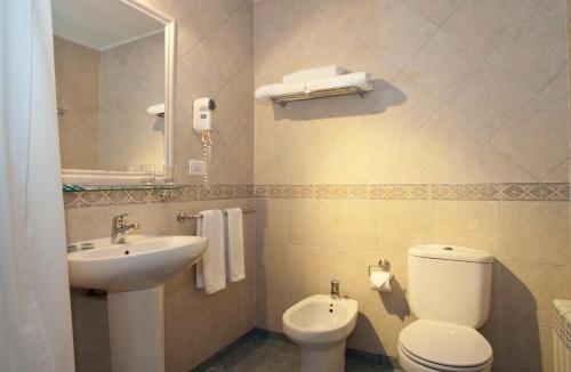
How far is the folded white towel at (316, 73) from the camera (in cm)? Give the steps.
Edge pixels: (281, 79), (347, 69)
Real size ≈ 39.8 cm
Size in pixels = √((347 - 281)² + (79 - 69)²) = 67 px
Focal length ≈ 340 px
Depth = focal length · real size / size in pixels = 340 · 39.8 / 67 = 202.0 cm
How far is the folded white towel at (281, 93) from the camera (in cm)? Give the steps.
Edge pixels: (253, 94), (304, 90)
Real size ≈ 31.3 cm
Size in pixels = √((304 - 253)² + (94 - 90)²) = 51 px
Depth = focal length · real size / size in pixels = 340 · 31.3 / 51 = 208.7 cm
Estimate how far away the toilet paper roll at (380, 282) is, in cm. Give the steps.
Edge pixels: (369, 279), (391, 279)
Real size ≈ 12.4 cm
Size in pixels = 391 - 369 = 22 px
Depth = focal length · real size / size in pixels = 340 · 12.4 / 22 = 191.6 cm
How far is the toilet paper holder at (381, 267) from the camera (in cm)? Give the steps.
Edge pixels: (367, 269), (390, 264)
Real size ≈ 13.9 cm
Size in pixels = √((390 - 367)² + (269 - 264)²) = 24 px
Depth = focal length · real size / size in pixels = 340 · 13.9 / 24 = 196.9 cm
